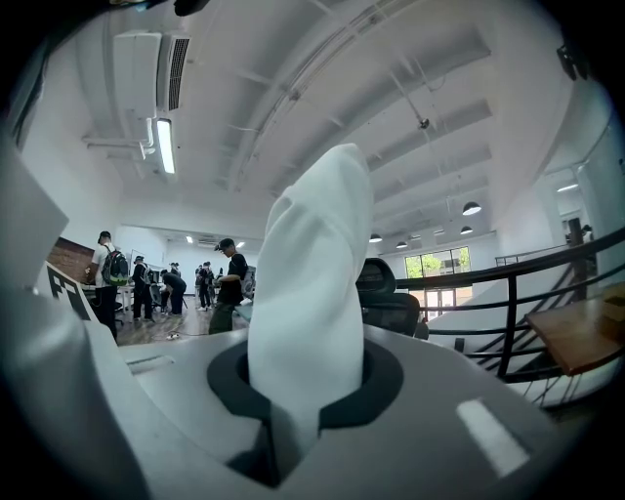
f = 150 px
**Question:** Which has more distance from the camera: the chair near (x=388, y=292) or point (x=232, y=198)?
**Answer:** point (x=232, y=198)

**Question:** is point (x=425, y=216) behind point (x=241, y=168) depth-wise
(yes/no)
**Answer:** Yes.

**Question:** What is the distance between the camera and point (x=251, y=138), in meters? Digits only.
**Answer:** 2.24

**Question:** How far away does point (x=402, y=165) sit from the point where this was shot, in meters? Digits only.
**Answer:** 3.30

**Question:** Work out how far point (x=291, y=162) is from the camera's viewpoint. [meters] Digits only.
**Answer:** 3.33

**Question:** I'd like the distance from the camera to point (x=186, y=199). [meters] Digits only.
**Answer:** 3.01

